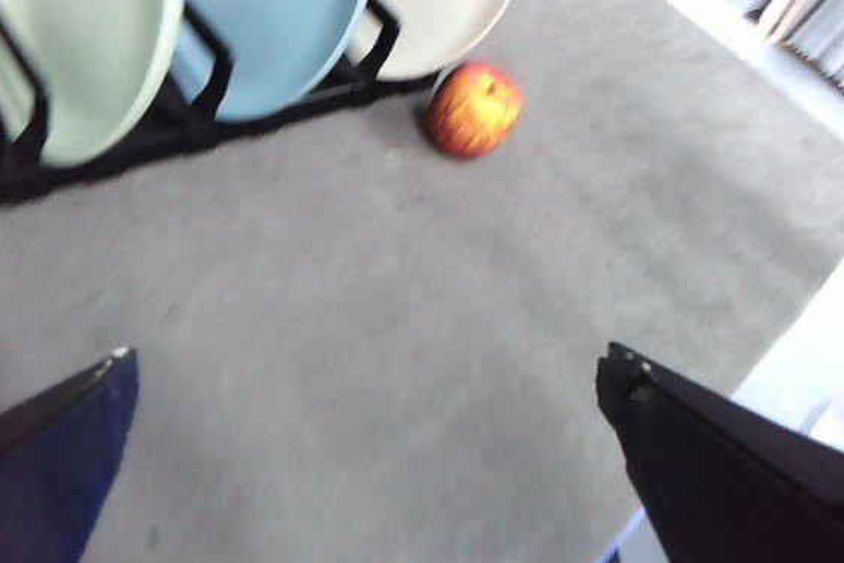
The apple seen at [476, 104] is to the right of the end effector, true? -> Yep.
In gripper-forward terms, how far away is the apple seen at [476, 104] from the tips (cm)? Roughly is fine. -> 42
